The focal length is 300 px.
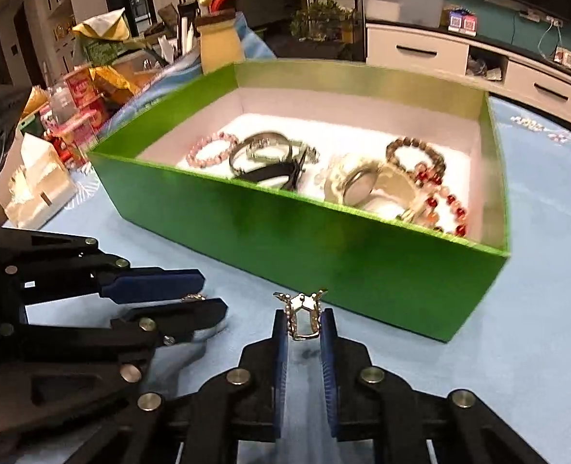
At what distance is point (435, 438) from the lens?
58 millimetres

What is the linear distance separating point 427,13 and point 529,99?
75.3 centimetres

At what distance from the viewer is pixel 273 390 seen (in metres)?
0.07

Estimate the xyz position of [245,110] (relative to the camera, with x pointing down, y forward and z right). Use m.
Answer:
(-0.150, 0.346, -0.051)

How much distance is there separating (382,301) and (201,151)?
0.25m

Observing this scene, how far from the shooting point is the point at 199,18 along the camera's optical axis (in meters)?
0.34

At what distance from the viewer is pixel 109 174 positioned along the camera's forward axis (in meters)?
0.19

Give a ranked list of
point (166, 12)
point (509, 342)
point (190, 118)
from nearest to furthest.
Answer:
point (509, 342), point (190, 118), point (166, 12)

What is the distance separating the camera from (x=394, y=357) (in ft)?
0.44

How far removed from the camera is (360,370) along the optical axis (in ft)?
0.26

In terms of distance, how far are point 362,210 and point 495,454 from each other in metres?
0.18

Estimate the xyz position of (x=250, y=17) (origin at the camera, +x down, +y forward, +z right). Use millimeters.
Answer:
(-2289, 2565, -418)

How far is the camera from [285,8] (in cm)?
296.4

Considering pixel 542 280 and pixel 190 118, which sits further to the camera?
pixel 190 118

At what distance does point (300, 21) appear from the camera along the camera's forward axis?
1.60 meters

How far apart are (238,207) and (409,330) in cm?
10.8

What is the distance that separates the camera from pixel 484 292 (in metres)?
0.10

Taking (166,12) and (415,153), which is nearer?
(415,153)

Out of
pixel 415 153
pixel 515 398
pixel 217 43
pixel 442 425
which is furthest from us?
pixel 217 43

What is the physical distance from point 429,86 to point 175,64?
365 mm

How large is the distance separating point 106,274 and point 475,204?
0.22 metres

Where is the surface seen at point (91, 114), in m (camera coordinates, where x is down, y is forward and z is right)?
(-0.159, 0.317, -0.265)

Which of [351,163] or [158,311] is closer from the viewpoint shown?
[158,311]
